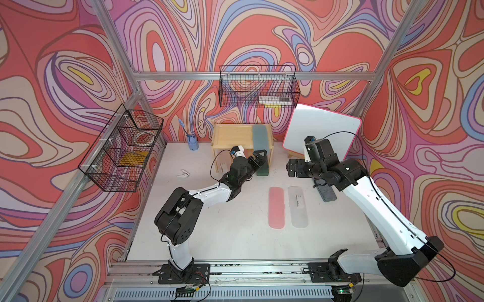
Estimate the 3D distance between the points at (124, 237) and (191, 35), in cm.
96.4
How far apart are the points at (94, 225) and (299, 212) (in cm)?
87.2
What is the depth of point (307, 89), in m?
0.995
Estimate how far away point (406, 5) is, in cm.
72.0
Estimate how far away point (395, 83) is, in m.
0.813
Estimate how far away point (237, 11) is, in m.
0.746
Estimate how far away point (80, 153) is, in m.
0.635
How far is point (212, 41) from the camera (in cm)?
82.5
